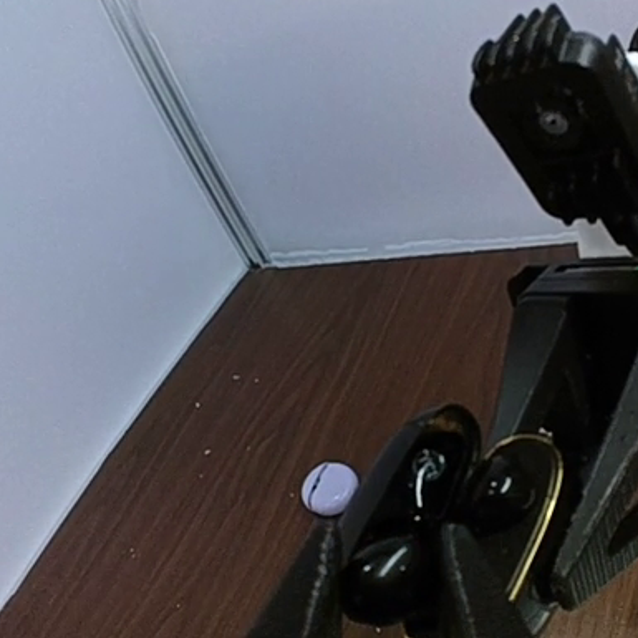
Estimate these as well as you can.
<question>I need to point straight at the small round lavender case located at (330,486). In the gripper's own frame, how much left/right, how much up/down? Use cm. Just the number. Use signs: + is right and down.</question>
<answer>(-5.0, 26.9)</answer>
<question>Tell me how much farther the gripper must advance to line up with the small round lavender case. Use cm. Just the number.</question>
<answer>26.3</answer>
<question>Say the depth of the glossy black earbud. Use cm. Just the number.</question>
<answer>8.5</answer>
